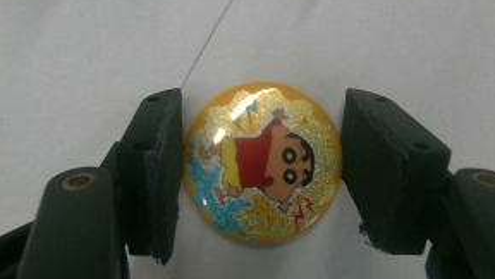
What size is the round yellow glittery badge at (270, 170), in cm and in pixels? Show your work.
True size ≈ 4.0 cm
Opposite edges: (207, 107), (318, 218)
Size in pixels = sqrt((318 - 207)^2 + (218 - 107)^2) = 157 px
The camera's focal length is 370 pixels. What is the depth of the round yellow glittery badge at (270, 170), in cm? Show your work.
Depth = focal length * true size / size in pixels = 370 * 4.0 / 157 = 9.4 cm
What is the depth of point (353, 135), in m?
0.09
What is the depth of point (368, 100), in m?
0.09
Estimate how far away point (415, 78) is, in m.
0.11
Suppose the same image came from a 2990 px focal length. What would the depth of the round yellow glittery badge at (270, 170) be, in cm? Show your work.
Depth = focal length * true size / size in pixels = 2990 * 4.0 / 157 = 76.2 cm
